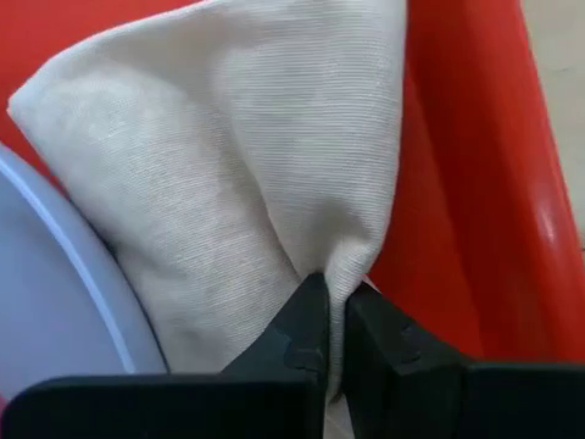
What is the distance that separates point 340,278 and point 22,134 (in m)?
0.116

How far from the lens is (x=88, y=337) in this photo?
0.130 metres

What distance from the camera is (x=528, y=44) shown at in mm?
89

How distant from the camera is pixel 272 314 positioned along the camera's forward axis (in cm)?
11.4

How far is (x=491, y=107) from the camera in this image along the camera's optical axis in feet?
0.304

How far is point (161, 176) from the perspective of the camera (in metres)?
0.115

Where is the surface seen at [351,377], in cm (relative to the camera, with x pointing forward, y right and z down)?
(8.2, 1.2, 3.3)

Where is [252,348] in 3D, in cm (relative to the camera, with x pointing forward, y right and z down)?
(6.4, -0.6, 2.1)

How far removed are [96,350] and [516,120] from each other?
0.139 m

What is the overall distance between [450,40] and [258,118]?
5.1 centimetres

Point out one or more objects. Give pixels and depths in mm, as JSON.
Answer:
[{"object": "napkin", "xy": [335, 271], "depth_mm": 97}]

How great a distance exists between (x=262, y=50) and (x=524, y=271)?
0.275ft

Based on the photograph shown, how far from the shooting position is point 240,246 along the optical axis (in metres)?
0.115

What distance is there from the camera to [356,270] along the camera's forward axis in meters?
0.095

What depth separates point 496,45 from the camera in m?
0.091

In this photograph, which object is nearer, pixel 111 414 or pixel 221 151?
pixel 111 414
